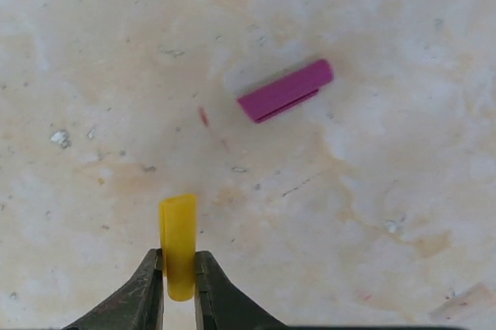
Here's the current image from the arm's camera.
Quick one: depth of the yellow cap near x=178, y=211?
5.2 in.
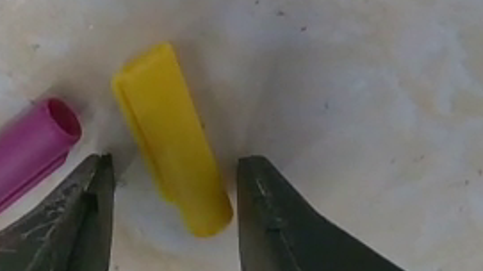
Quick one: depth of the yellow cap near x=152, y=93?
5.3 in.
